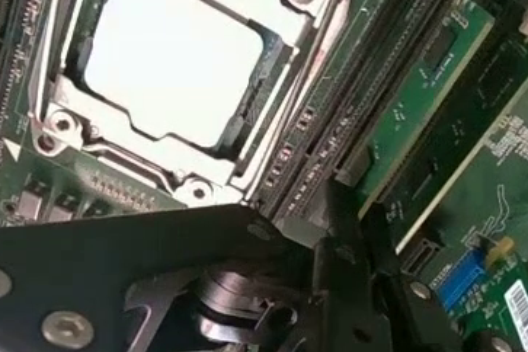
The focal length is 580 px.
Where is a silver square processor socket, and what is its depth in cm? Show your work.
Location: (181, 38)
Endpoints: (96, 24), (239, 103)
Span in the image = √((239 - 96)² + (103 - 24)²) = 163 px
Actual span ≈ 4.4 cm
Distance from the camera = focal length · actual span / span in the image = 580 · 4.4 / 163 = 15.7 cm
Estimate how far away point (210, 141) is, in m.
0.175
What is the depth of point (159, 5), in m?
0.154
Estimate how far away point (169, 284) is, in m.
0.098
